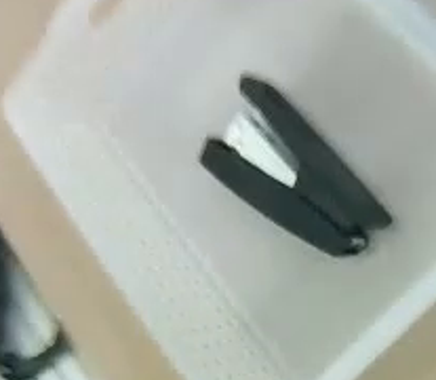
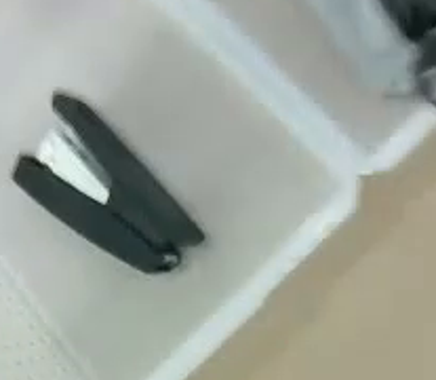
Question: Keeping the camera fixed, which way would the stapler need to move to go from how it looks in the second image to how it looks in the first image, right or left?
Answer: Right.

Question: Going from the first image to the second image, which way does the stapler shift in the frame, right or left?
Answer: Left.

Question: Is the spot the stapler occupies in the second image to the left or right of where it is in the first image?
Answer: Left.

